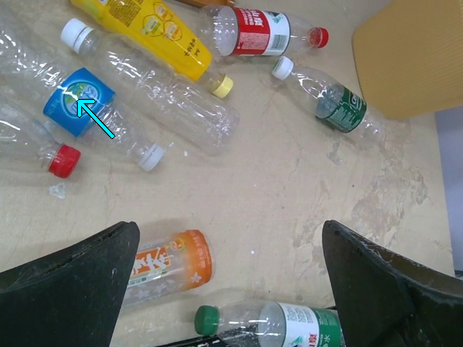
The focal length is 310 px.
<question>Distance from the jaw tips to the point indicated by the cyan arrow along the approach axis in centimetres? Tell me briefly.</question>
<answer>Still 17.1 cm.</answer>
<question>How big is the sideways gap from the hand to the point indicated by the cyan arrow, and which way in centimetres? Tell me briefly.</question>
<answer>Should be 15.1 cm to the left.</answer>
